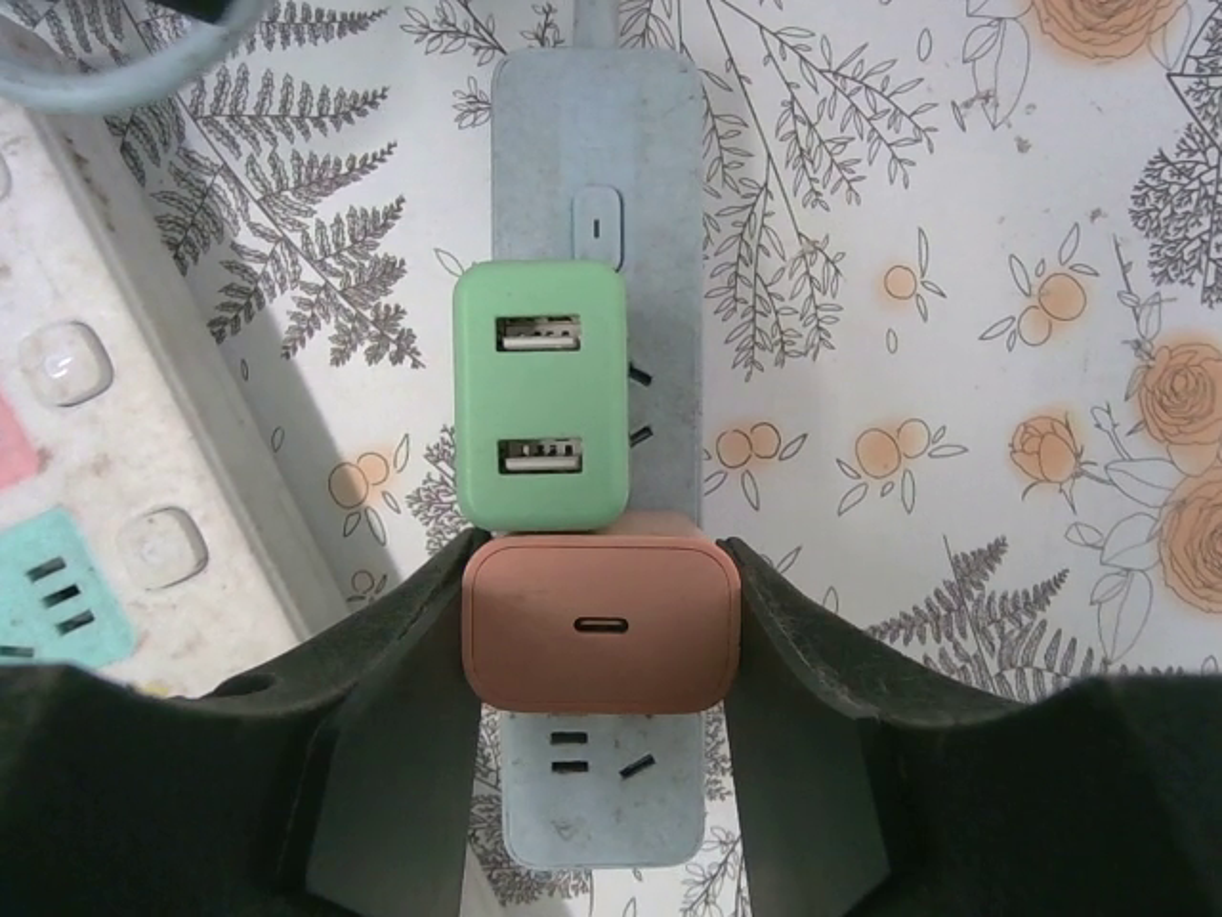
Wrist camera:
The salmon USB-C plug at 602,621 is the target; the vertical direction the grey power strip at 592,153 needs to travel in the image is down.
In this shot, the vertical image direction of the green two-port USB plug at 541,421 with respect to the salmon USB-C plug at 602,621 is up.
